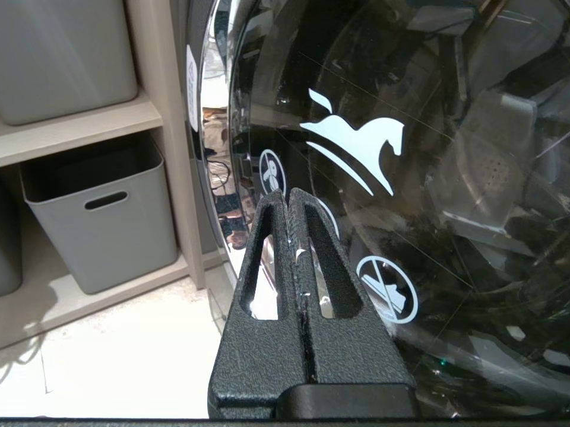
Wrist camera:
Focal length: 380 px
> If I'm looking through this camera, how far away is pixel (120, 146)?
82.8cm
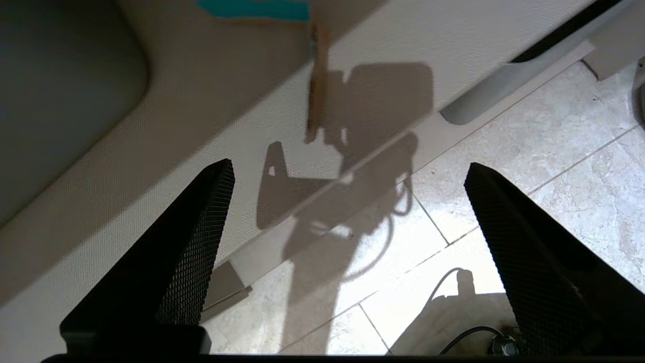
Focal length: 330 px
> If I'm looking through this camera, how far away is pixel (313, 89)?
20.0cm
